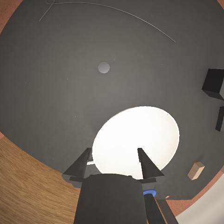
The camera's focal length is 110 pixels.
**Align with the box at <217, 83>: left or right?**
Right

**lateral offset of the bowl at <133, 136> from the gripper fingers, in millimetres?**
40 mm right

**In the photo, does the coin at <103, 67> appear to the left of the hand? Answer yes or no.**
Yes

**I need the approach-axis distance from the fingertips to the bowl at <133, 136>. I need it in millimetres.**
113 mm

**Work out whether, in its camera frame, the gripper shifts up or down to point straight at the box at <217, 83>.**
Up

